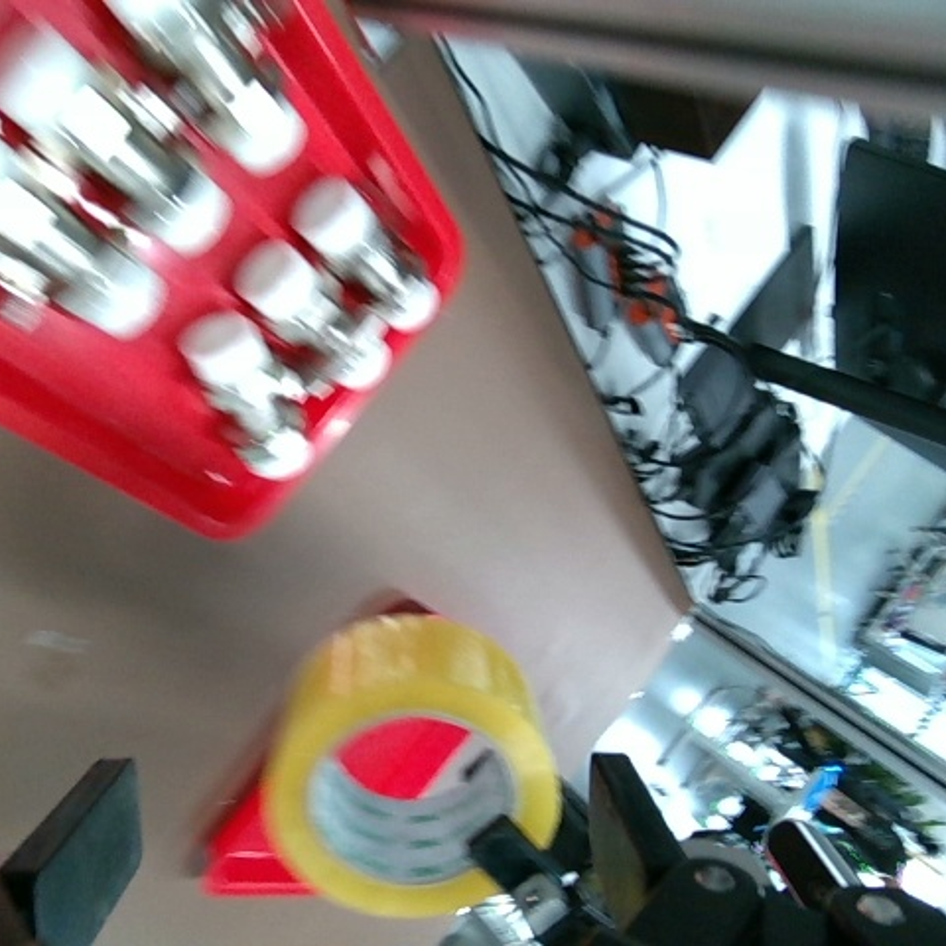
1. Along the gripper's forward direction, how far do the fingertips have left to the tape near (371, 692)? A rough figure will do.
13 cm from the fingertips.
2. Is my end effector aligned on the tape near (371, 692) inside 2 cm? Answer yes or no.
no
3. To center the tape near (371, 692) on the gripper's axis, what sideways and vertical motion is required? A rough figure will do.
Move 1 cm to the left and 3 cm down.
